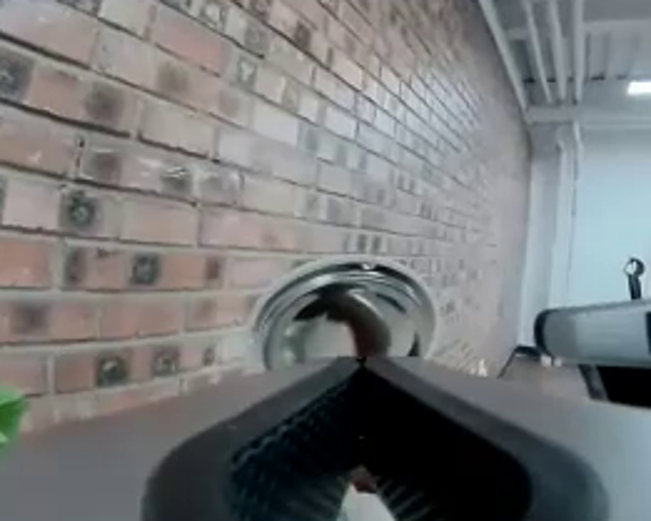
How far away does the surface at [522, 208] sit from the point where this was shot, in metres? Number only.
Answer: 3.033
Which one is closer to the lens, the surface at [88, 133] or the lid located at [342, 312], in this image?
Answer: lid located at [342, 312]
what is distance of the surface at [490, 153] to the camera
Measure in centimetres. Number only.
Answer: 184.7
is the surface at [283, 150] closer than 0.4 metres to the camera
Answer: no
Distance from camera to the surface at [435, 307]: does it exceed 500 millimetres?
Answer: no
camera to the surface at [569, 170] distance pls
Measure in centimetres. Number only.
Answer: 304.4
